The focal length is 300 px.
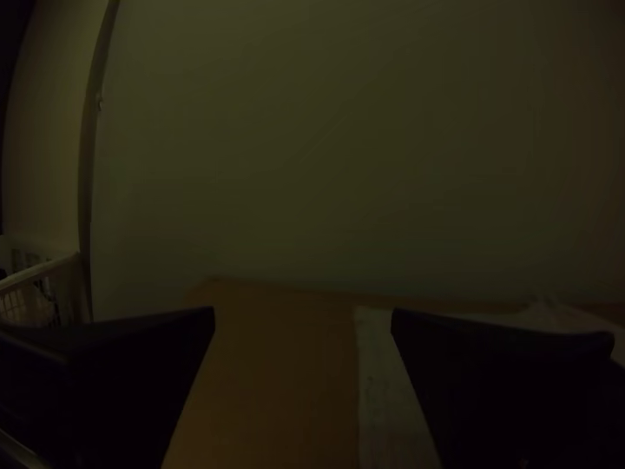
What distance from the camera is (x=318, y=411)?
0.236 metres

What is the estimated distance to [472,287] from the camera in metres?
0.569

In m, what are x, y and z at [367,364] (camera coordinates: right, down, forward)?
(0.063, 0.146, 0.312)

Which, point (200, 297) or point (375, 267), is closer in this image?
point (200, 297)

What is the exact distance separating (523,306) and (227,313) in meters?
0.552

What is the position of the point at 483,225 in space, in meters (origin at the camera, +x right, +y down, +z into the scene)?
(0.351, -0.020, 0.547)

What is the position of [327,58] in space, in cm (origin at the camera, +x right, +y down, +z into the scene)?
(3.2, -34.4, 51.5)

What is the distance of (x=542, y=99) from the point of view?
0.485 meters

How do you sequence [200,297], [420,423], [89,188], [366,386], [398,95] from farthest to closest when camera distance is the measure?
[89,188]
[398,95]
[200,297]
[366,386]
[420,423]

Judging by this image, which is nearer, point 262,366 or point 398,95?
point 262,366

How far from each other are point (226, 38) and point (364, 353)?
2.079 ft

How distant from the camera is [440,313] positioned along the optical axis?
0.461 meters

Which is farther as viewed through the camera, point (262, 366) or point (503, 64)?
point (503, 64)

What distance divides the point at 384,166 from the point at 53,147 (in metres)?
0.868

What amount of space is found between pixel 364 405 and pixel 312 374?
0.066 m

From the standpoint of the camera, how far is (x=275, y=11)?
19.61 inches

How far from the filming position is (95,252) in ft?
2.087

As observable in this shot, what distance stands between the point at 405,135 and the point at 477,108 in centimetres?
17.8

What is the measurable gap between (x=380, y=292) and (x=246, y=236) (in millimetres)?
291

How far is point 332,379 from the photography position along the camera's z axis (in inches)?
11.14

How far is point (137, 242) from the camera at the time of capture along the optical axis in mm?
617

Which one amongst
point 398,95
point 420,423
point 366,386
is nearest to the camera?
point 420,423

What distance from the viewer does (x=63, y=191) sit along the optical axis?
2.000 feet
